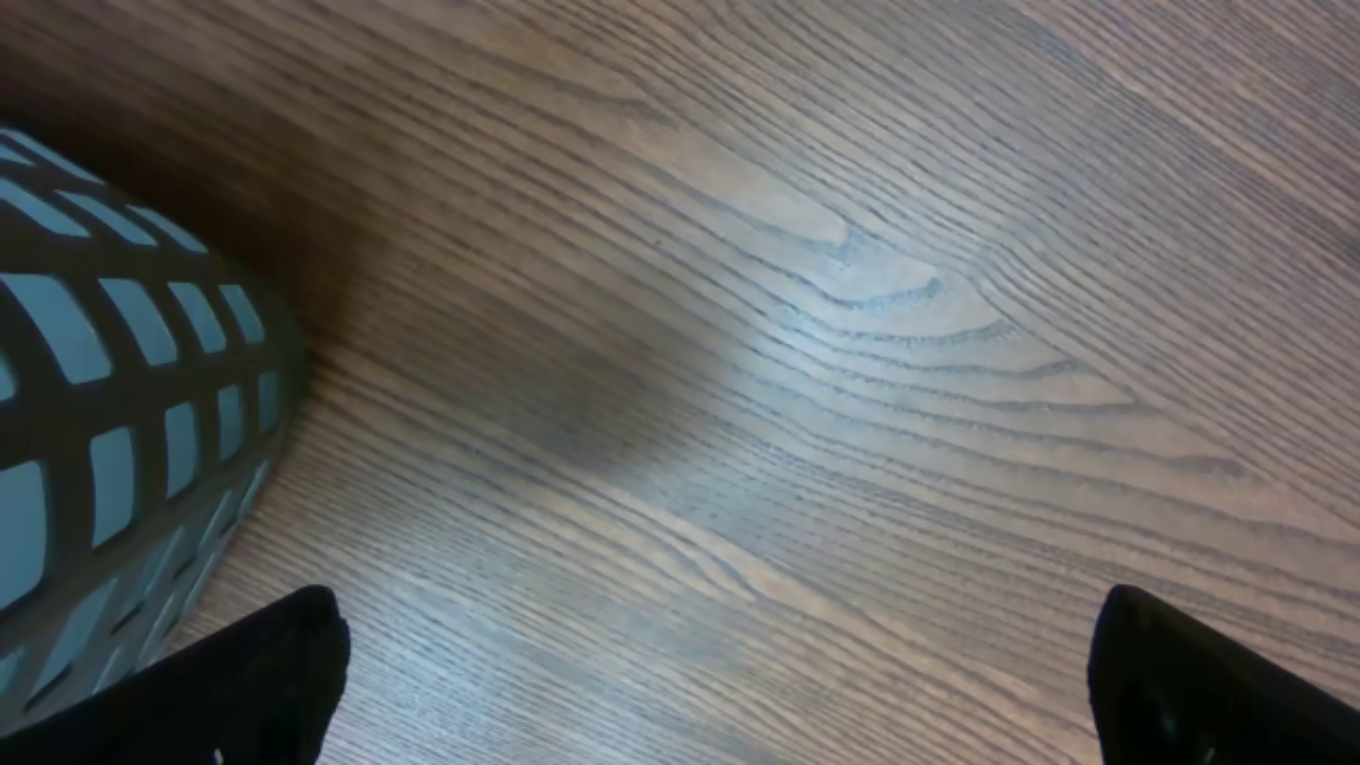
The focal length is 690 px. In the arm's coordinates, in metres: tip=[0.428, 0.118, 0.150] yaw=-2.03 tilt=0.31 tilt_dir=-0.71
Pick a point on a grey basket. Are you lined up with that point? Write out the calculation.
Grey basket: at (149, 336)
Going straight down, the gripper lands at: (646, 410)
Gap right in the image ≈ -0.102 m
Gap up in the image ≈ 0.035 m
Image right, in the arm's axes = (cos(yaw), sin(yaw)) = (cos(-2.03), sin(-2.03)) = (-0.443, -0.896)
Image up, in the arm's axes = (-sin(yaw), cos(yaw)) = (0.896, -0.443)
Move = gap right * image right + gap up * image up = -0.102 * (-0.443, -0.896) + 0.035 * (0.896, -0.443) = (0.077, 0.076) m
Target = tip + move = (0.428, 0.118) + (0.077, 0.076) = (0.505, 0.194) m
Distance to move = sqrt(0.077^2 + 0.076^2) = 0.108 m
Lined up (within 0.02 m)? 0.108 >= 0.02, so no
